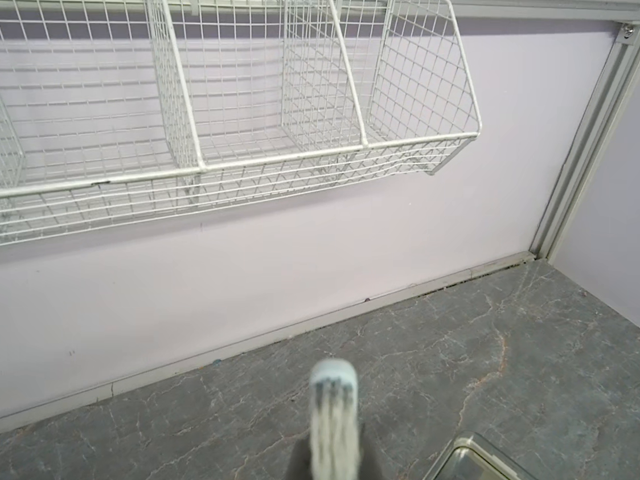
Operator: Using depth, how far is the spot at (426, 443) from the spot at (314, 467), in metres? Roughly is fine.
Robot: Approximately 0.39 m.
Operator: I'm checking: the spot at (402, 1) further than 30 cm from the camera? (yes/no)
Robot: Yes
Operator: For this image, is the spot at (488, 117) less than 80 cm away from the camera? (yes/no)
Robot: Yes
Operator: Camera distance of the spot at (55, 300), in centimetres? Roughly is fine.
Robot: It's roughly 40 cm from the lens.
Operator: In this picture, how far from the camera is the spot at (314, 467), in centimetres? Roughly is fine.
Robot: I'd estimate 8 cm.
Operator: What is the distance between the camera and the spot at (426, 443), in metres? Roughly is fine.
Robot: 0.41 m from the camera.
